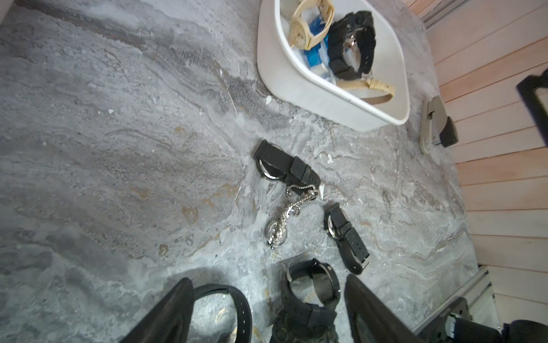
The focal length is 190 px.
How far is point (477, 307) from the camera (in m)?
0.451
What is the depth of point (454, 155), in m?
0.589
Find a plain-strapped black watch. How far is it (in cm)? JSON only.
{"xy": [354, 254], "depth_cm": 24.1}
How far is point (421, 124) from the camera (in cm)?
45.9
